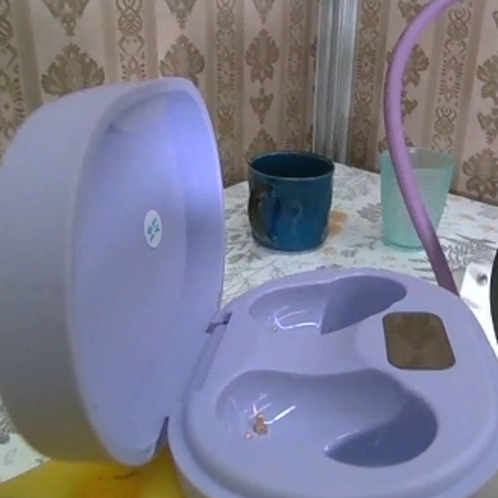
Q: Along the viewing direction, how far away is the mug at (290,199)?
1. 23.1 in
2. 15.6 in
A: 1. 23.1 in
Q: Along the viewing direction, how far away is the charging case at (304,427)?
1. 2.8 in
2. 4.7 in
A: 1. 2.8 in
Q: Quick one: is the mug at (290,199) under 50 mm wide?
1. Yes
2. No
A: 2. No
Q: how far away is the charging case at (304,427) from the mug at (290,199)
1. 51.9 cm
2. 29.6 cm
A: 1. 51.9 cm
